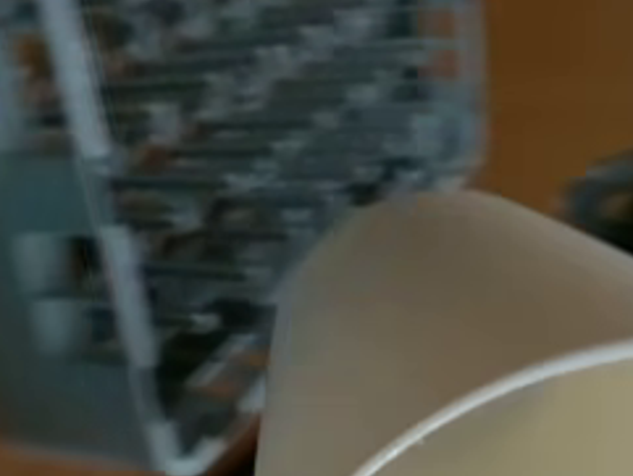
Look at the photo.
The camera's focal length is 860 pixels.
* **the surface at <581, 164> distance from lens:** 923 millimetres.
* **larger camera distance the surface at <185, 188> or the surface at <366, 64>:** The surface at <366, 64>.
* **proximity winner the surface at <11, 240> vs the surface at <542, 30>:** The surface at <11, 240>.
* **estimated depth of the surface at <114, 390>:** 375 millimetres.
* **distance from camera to the surface at <224, 111>:** 536 millimetres.
